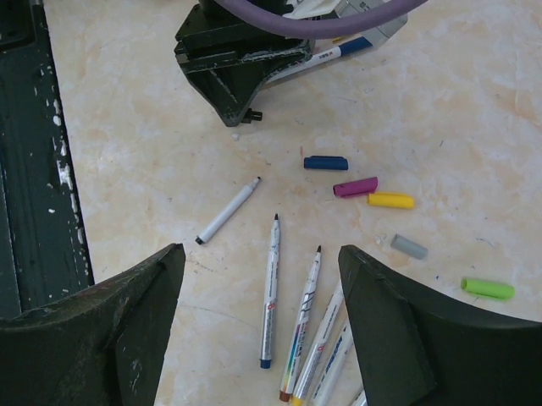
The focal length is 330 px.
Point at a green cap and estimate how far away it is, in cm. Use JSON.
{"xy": [478, 288], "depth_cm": 29.3}
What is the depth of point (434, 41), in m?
0.355
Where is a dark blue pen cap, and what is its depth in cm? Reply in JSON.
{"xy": [317, 161], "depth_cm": 31.7}
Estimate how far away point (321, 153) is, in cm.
32.9
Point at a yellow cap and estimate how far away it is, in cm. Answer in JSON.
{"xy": [386, 199], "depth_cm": 30.9}
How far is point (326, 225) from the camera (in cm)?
31.4
